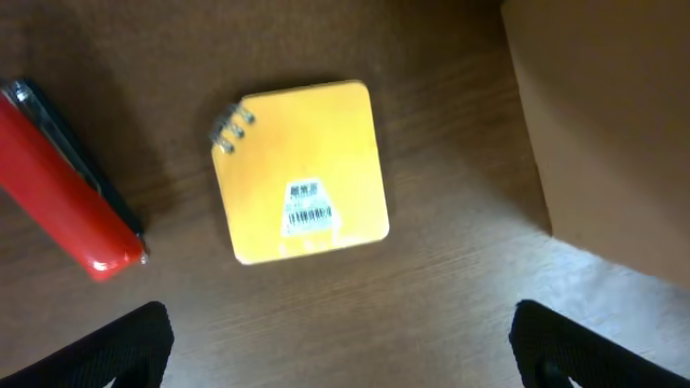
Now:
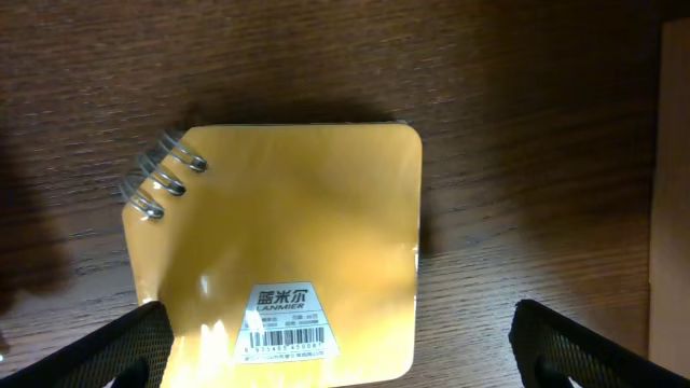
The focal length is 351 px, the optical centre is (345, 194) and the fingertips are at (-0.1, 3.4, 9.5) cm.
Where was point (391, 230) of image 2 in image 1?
[359, 143]
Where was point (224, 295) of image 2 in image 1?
[272, 192]
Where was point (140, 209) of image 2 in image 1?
[222, 147]
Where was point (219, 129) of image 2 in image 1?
[258, 95]
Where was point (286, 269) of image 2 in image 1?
[304, 172]
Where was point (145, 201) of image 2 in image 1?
[224, 141]
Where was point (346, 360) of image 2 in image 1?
[346, 228]
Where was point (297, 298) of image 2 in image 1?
[312, 188]
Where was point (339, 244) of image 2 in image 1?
[331, 154]
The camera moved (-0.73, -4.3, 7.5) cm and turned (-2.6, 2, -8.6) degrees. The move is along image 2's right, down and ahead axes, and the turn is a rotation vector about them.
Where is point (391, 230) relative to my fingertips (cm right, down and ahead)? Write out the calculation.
In image 1: (359, 143)
Lens distortion: small
Without the rotation = (359, 143) rotated by (2.6, -2, 8.6) degrees = (356, 129)
Parallax in y = 129 - 230 = -101 px
Pixels from centre = 129 - 194 = -65 px
Depth = (focal length · move down - pixels from centre · move ahead) / parallax = (351 · (-4.3) - (-65) · 7.5) / (-101) = (-1509.3 - (-487.5)) / (-101) = -1021.8 / (-101) = 10.1 cm
Right of the camera = (x - centre x) · depth / focal length = (391 - 345) · 10.1 / 351 = 1.3 cm
Down from the camera = (y - centre y) · depth / focal length = (230 - 194) · 10.1 / 351 = 1.0 cm
Offset = (right, down, depth) - fingertips = (1.3, 1.0, 10.1) - (-0.1, 3.4, 9.5) = (1.4, -2.4, 0.6) cm
Between the fingers? no
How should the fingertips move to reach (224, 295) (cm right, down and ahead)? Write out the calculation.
In image 1: (272, 192)
Lens distortion: small
Without the rotation = (272, 192) rotated by (2.6, -2, 8.6) degrees = (261, 164)
Parallax in y = 164 - 295 = -131 px
Pixels from centre = 164 - 194 = -30 px
Depth = (focal length · move down - pixels from centre · move ahead) / parallax = (351 · (-4.3) - (-30) · 7.5) / (-131) = (-1509.3 - (-225)) / (-131) = -1284.3 / (-131) = 9.8 cm
Right of the camera = (x - centre x) · depth / focal length = (224 - 345) · 9.8 / 351 = -3.4 cm
Down from the camera = (y - centre y) · depth / focal length = (295 - 194) · 9.8 / 351 = 2.8 cm
Offset = (right, down, depth) - fingertips = (-3.4, 2.8, 9.8) - (-0.1, 3.4, 9.5) = (-3.3, -0.6, 0.3) cm
Between the fingers? maybe
